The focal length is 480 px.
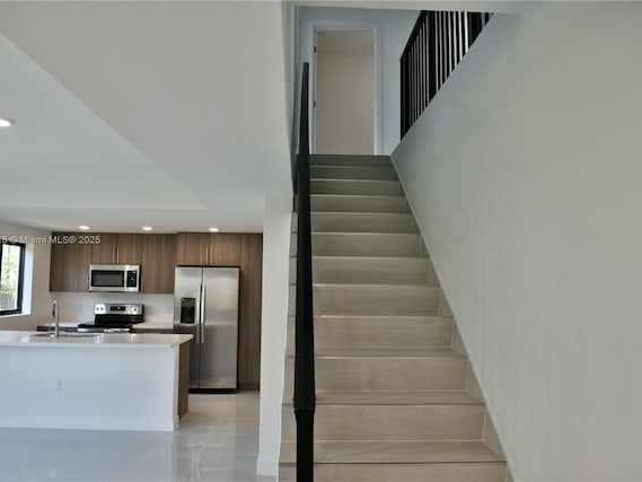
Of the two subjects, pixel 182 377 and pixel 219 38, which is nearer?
pixel 219 38

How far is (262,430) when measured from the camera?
378 centimetres

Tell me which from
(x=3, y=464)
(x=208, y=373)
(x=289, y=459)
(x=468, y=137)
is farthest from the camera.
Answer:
(x=208, y=373)

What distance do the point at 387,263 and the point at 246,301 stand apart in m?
4.02

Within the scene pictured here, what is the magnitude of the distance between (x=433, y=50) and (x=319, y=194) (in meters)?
1.46

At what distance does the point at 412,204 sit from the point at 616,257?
99.9 inches

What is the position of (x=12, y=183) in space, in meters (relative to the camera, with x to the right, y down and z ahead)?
(-2.95, -0.55, 4.58)

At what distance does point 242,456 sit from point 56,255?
15.7ft

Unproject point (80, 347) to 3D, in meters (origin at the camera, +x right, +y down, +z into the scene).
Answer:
(-2.42, 1.07, 4.82)

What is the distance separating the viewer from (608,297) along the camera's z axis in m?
1.39

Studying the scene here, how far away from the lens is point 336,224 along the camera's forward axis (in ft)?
12.3

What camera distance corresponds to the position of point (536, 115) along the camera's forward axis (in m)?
1.84

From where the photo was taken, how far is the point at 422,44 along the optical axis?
4179mm

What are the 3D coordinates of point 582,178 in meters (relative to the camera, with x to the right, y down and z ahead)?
(0.82, -0.20, 1.52)

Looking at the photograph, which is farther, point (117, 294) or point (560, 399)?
point (117, 294)

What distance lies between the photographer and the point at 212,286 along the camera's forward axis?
668 cm

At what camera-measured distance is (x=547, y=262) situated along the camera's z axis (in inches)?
68.3

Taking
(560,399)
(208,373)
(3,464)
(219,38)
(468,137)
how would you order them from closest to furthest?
(219,38) < (560,399) < (468,137) < (3,464) < (208,373)

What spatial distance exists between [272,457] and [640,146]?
3.39 meters

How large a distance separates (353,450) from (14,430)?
13.8ft

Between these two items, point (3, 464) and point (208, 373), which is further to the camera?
point (208, 373)

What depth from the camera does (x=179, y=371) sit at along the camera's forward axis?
5.13 metres

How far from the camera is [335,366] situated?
8.23ft
